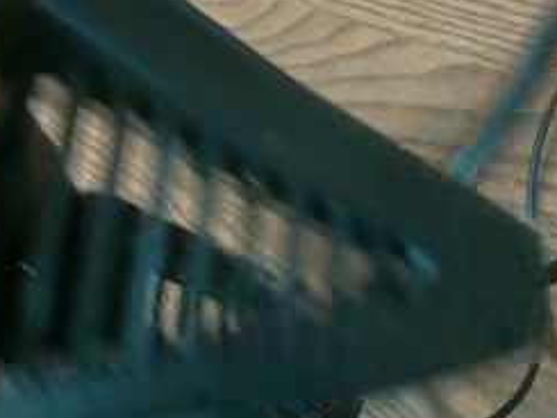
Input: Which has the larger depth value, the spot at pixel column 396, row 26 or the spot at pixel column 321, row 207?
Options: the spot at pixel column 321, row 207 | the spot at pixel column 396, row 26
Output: the spot at pixel column 396, row 26
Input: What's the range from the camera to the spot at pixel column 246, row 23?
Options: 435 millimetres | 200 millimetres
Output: 435 millimetres
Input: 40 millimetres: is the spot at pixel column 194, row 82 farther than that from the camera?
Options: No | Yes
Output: Yes
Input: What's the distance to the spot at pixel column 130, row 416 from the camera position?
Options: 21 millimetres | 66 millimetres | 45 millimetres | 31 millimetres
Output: 66 millimetres
